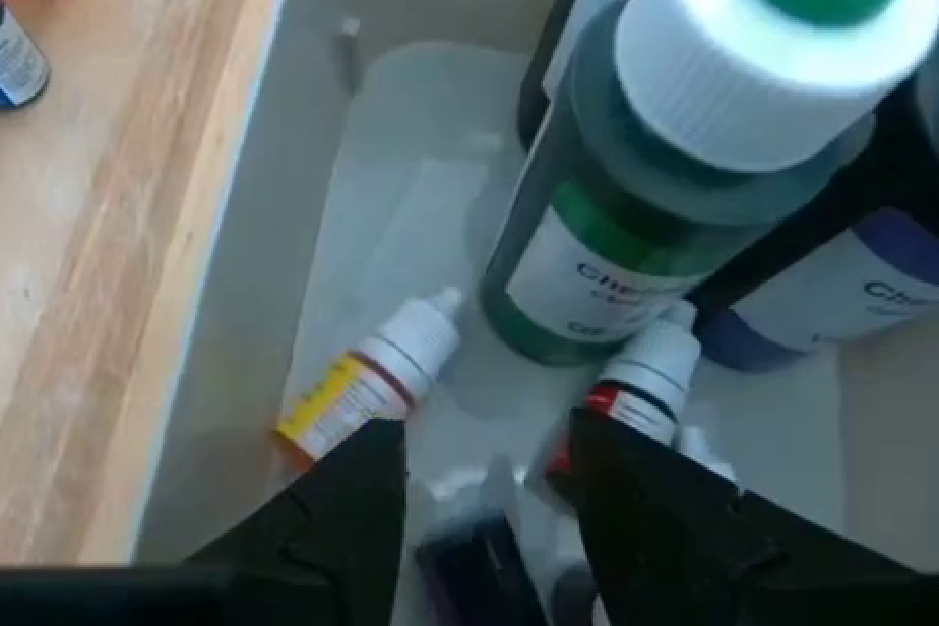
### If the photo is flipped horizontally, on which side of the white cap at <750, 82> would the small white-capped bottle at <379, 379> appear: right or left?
right

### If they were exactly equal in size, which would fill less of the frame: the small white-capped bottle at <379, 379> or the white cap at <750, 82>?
the small white-capped bottle

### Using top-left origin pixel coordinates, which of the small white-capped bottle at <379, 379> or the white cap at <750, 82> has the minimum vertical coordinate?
the white cap

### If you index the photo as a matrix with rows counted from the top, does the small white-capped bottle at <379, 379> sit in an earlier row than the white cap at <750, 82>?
no

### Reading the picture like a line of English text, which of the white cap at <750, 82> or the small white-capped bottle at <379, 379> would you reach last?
the white cap

